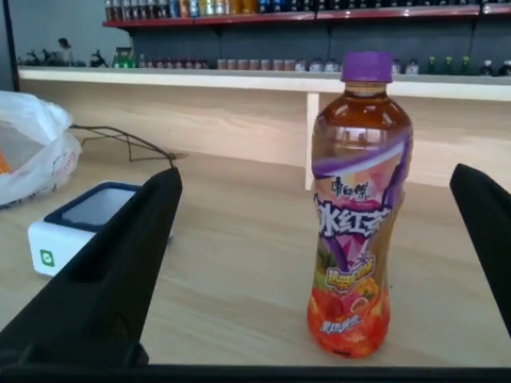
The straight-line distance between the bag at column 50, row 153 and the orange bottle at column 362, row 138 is 23in.
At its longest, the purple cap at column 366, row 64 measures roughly 1in.
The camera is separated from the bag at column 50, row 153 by 23in.
